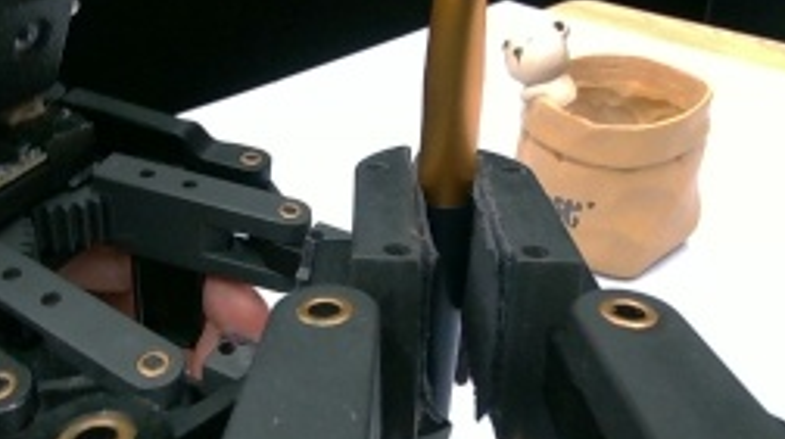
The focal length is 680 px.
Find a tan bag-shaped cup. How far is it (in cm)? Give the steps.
Location: (612, 151)
Opposite edges: (517, 155), (697, 175)
Size in pixels = sqrt((697 - 517)^2 + (175 - 155)^2) = 181 px
True size ≈ 7.4 cm
Distance from the camera = focal length * true size / size in pixels = 680 * 7.4 / 181 = 27.8 cm
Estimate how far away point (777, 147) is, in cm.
36.8
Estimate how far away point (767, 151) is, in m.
0.367
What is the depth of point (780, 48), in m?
0.527
